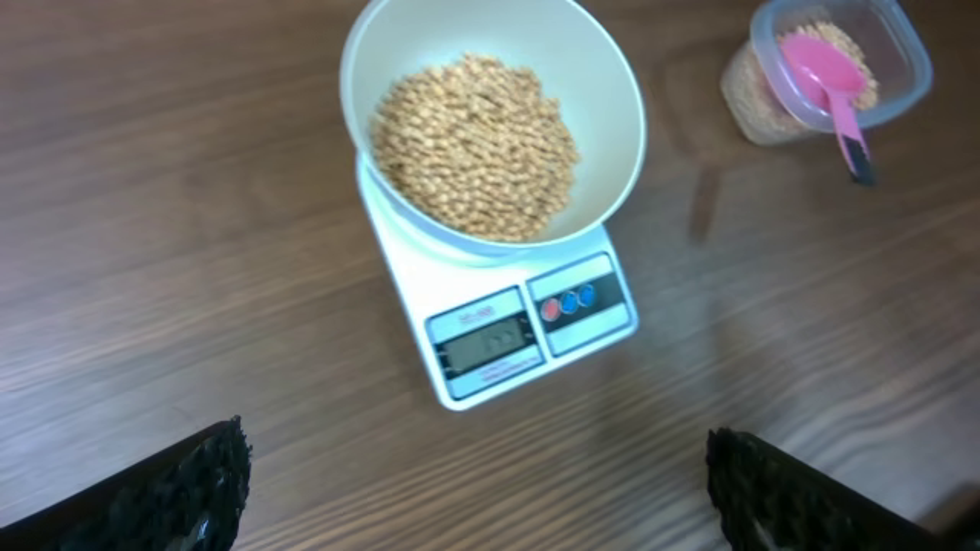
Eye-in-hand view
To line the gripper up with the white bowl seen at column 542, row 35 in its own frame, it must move 7.1 cm up.
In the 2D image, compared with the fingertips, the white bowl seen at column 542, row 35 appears higher.
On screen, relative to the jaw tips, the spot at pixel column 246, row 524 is lower.
